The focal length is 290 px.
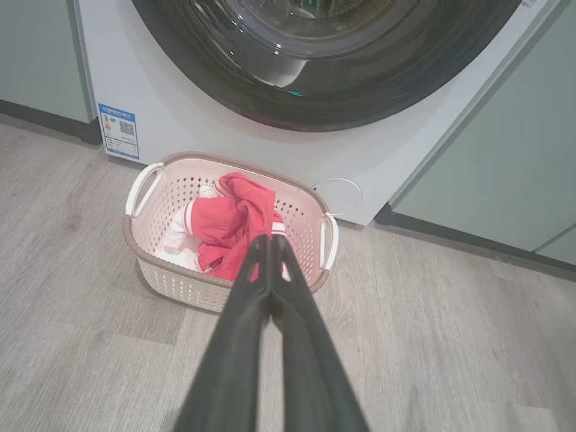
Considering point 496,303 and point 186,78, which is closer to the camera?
point 186,78

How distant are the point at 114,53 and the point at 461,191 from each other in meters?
0.703

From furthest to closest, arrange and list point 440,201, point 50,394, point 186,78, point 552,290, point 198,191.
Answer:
point 552,290 > point 440,201 > point 198,191 > point 186,78 > point 50,394

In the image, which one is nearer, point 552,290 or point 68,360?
point 68,360

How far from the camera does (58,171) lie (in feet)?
1.974

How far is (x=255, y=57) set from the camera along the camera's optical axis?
0.436 metres

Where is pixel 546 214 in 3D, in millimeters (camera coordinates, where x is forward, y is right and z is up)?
(668, 592, 4)

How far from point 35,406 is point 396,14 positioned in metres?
0.719

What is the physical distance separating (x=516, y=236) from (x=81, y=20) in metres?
0.996

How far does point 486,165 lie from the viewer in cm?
58.0

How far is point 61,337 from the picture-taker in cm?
41.1

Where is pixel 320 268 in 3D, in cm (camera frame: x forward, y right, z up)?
(44.9, 5.0, -8.0)

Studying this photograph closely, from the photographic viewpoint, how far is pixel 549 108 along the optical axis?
487mm

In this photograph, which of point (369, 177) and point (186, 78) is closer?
point (186, 78)

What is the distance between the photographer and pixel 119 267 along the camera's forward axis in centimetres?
50.5

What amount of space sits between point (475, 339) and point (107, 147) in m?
0.904

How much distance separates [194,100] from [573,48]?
1.929 feet

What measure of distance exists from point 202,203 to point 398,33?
38.2 centimetres

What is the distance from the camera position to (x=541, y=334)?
707 mm

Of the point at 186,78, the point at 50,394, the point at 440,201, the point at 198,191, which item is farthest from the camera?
the point at 440,201

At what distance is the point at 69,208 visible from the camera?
55.1cm

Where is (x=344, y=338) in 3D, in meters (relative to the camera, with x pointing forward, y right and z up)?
(0.548, 0.108, -0.231)

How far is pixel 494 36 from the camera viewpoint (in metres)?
0.372
